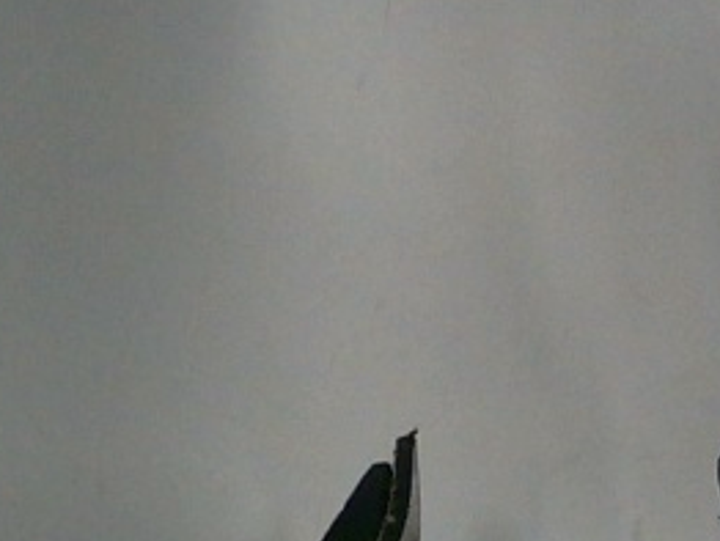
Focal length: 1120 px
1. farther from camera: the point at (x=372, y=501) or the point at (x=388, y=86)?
the point at (x=388, y=86)
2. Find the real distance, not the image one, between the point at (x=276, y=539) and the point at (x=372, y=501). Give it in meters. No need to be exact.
0.06 m
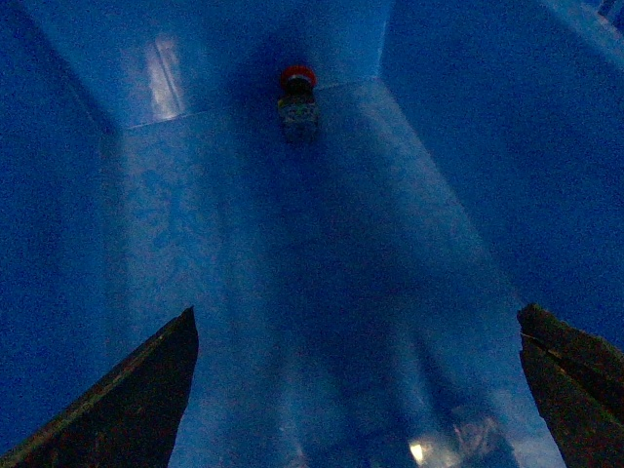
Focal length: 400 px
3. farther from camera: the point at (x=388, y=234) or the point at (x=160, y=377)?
the point at (x=388, y=234)
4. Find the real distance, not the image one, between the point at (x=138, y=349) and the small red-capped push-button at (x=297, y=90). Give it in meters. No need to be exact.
0.37 m
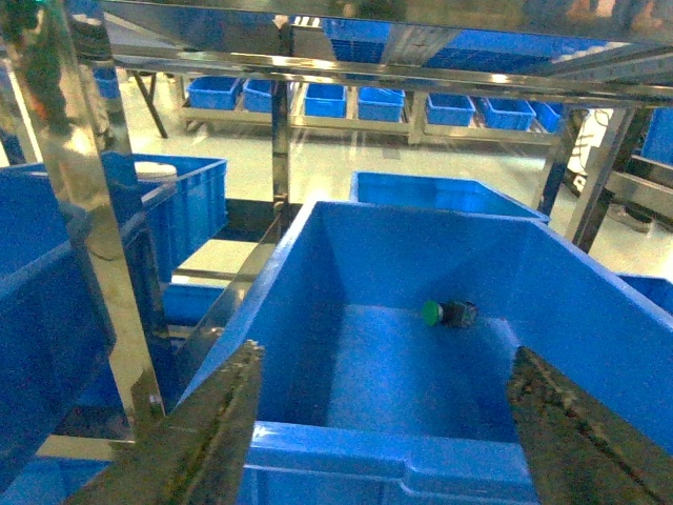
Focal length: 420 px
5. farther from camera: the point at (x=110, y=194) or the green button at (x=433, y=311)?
the green button at (x=433, y=311)
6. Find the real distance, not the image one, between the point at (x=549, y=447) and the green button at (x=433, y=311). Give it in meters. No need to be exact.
0.57 m
